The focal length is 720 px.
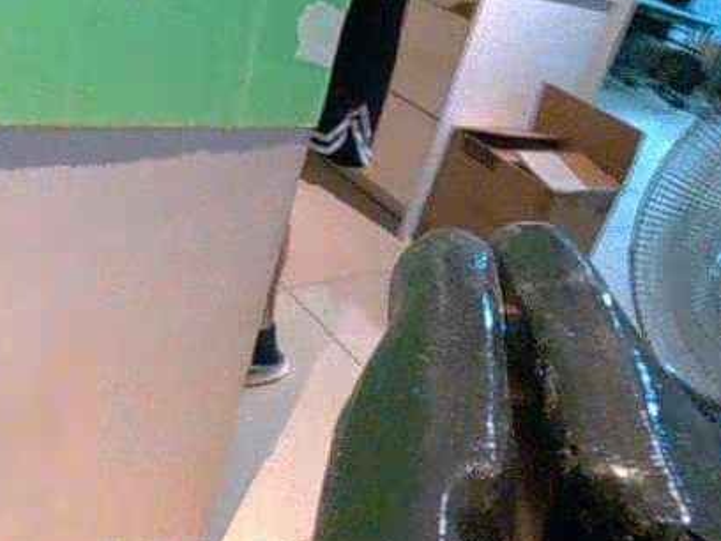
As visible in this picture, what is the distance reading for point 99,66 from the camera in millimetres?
430

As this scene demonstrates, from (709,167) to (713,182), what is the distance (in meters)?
0.019

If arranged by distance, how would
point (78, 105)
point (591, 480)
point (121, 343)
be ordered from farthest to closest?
point (121, 343)
point (78, 105)
point (591, 480)

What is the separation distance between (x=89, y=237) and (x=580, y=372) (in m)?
0.478

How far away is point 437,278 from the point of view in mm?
78

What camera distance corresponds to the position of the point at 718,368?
800 mm

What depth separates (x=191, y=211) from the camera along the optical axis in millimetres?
534

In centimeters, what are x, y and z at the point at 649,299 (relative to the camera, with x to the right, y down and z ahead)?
(35.6, 3.7, 85.5)

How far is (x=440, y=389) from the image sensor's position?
0.205 ft

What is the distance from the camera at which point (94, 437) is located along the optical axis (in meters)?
0.604

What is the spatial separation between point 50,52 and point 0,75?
1.10 inches

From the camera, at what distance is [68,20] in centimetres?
40.4

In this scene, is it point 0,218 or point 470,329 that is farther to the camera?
point 0,218

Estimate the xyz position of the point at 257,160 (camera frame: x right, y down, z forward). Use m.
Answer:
(-0.076, -0.083, 0.542)

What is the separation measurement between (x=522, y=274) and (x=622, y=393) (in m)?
0.022

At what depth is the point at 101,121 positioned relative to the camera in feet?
1.482

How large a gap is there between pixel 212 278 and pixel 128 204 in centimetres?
10.7

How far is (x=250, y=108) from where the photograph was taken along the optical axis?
512 mm

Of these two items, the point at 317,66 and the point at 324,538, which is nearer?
the point at 324,538

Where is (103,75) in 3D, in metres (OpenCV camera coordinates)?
(-0.151, -0.116, 0.435)

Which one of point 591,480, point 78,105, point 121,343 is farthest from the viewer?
point 121,343

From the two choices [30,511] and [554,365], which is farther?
[30,511]

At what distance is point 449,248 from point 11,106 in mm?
398
